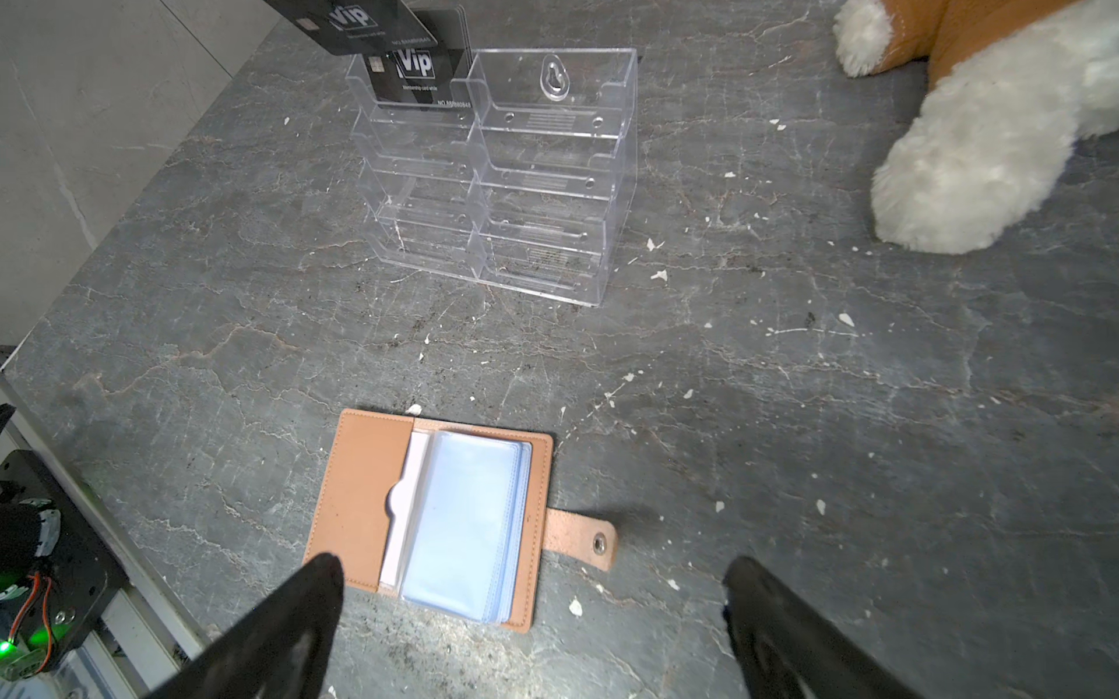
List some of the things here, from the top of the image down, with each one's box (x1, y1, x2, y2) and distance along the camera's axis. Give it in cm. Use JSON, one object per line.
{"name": "black VIP card", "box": [363, 7, 471, 107], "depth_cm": 26.9}
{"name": "brown leather card holder", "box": [304, 409, 617, 633], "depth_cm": 26.3}

